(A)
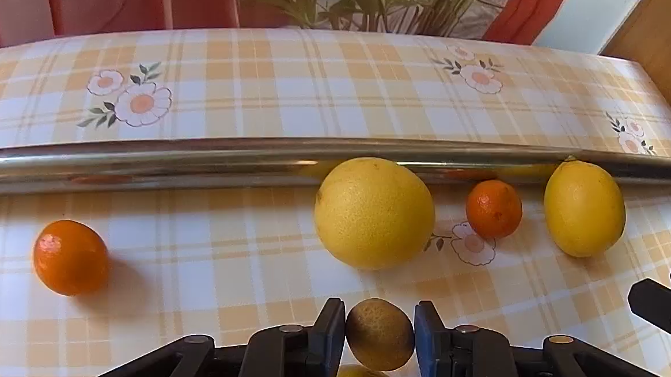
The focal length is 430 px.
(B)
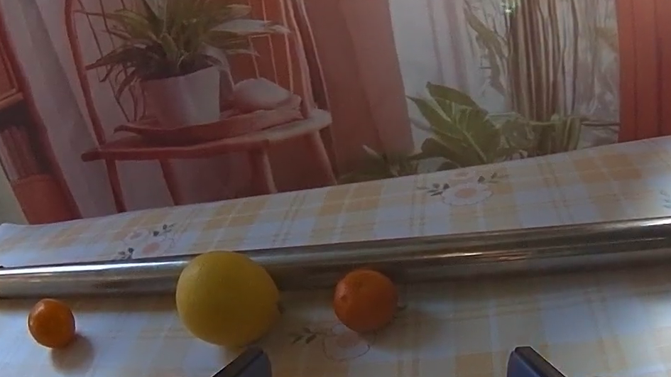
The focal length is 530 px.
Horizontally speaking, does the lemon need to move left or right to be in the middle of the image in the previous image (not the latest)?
left
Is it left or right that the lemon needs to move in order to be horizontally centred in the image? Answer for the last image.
right
